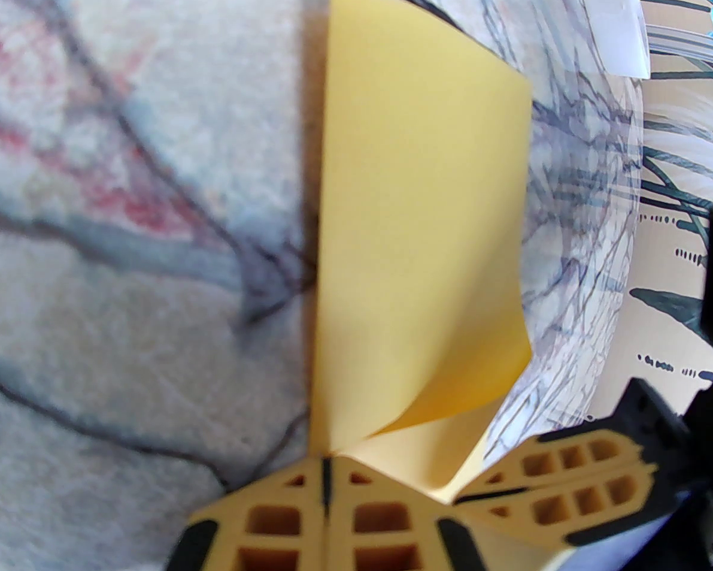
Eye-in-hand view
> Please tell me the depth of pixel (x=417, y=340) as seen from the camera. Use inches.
4.0 inches
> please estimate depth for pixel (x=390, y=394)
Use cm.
10.2 centimetres
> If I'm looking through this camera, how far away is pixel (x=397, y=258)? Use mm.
88 millimetres
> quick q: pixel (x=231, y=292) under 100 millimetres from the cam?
yes
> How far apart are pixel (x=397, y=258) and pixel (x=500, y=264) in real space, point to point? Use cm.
5.6 centimetres
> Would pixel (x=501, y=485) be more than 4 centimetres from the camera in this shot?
yes
